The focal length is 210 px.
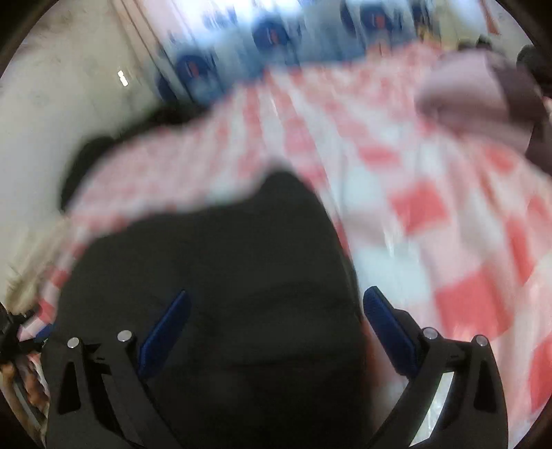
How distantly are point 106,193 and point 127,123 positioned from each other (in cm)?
64.2

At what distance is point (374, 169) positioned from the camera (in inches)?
10.43

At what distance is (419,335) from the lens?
63mm

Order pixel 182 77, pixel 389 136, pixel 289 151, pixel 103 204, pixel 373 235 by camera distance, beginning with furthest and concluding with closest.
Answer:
pixel 182 77
pixel 103 204
pixel 289 151
pixel 389 136
pixel 373 235

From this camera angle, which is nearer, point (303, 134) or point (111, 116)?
point (303, 134)

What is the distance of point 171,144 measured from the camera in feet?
2.56

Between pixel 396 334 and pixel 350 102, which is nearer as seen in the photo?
pixel 396 334

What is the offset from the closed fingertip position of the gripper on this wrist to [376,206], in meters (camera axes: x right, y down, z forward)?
(0.111, -0.065, 0.093)

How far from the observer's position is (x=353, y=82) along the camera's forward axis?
0.56m

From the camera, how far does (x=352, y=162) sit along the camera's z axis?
0.30m

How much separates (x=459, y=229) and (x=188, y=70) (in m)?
1.14

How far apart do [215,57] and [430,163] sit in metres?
0.99

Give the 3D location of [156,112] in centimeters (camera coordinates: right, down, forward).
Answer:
(-58.0, -56.5, 77.7)

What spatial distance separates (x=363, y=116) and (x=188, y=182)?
477 mm

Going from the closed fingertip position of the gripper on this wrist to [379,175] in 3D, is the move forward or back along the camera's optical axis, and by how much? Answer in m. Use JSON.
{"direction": "forward", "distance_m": 0.123}

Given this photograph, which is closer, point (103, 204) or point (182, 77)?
point (103, 204)

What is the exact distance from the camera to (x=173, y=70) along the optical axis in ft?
2.33

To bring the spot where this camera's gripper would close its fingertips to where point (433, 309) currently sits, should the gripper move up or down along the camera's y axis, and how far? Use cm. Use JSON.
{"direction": "down", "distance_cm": 2.7}

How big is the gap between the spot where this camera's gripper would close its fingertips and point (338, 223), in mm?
131

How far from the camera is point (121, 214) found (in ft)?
1.79

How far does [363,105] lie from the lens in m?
0.43

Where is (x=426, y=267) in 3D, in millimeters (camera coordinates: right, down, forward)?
(131, 32, 152)

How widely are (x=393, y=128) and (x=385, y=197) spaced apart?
0.20 meters

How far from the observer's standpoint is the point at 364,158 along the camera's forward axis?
11.51 inches

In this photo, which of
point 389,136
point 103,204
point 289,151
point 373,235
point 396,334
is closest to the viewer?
point 396,334

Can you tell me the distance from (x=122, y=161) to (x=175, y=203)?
1.633ft

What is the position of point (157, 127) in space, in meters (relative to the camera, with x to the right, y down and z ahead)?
(-0.555, -0.477, 0.789)
